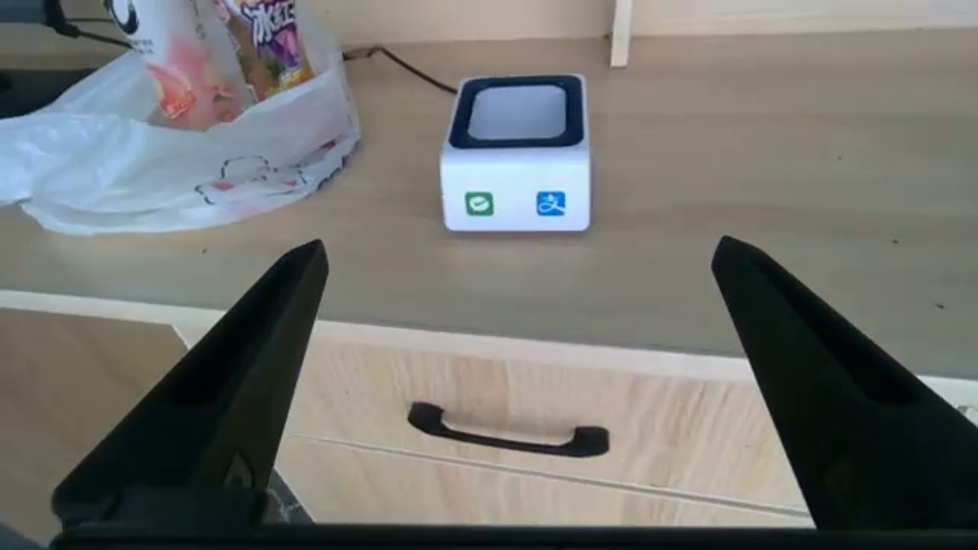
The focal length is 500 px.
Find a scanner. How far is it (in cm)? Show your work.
Position in the image: (517, 153)
Opposite edges: (442, 152), (589, 152)
Size in the image = 589 - 442 = 147 px
True size ≈ 9.6 cm
Depth = focal length * true size / size in the image = 500 * 9.6 / 147 = 32.7 cm
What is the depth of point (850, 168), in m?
0.393
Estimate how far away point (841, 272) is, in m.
0.310
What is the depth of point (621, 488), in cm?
41.6
